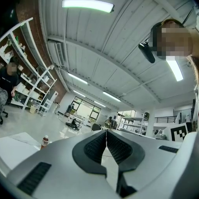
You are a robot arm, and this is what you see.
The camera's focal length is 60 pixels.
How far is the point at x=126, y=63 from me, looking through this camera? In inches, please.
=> Maybe 63.5 in.
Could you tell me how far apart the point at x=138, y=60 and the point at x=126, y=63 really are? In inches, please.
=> Straight line: 15.6 in.
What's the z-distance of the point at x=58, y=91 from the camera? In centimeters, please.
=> 467.9 cm from the camera.
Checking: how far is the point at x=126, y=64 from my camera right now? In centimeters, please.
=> It's about 165.3 cm away.
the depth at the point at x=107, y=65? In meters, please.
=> The point at x=107, y=65 sits about 2.049 m away.
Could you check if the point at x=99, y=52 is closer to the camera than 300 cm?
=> yes
